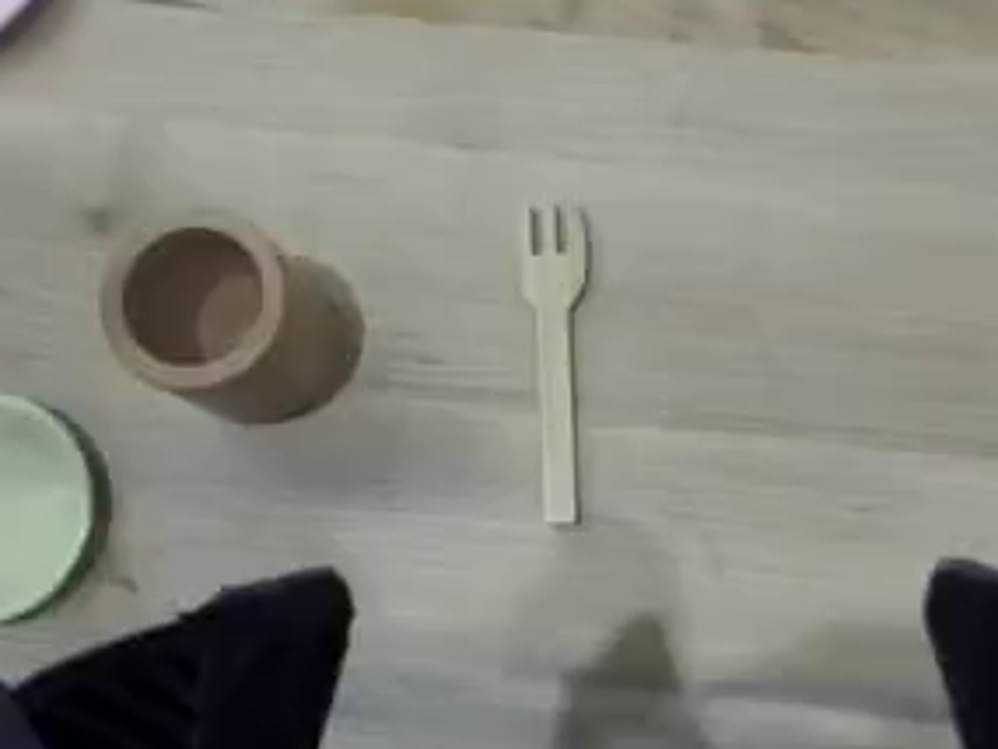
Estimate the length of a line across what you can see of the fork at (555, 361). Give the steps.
True span: about 11.1 cm
Opposite edges: (555, 204), (555, 523)
Apparent span = 523 - 204 = 319 px
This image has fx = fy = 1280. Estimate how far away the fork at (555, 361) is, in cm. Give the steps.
Depth = focal length * true span / apparent span = 1280 * 11.1 / 319 = 44.5 cm
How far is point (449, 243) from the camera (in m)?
0.446
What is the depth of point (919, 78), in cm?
44.2
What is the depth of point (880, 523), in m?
0.425
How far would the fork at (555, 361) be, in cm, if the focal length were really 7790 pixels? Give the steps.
Depth = focal length * true span / apparent span = 7790 * 11.1 / 319 = 271.1 cm
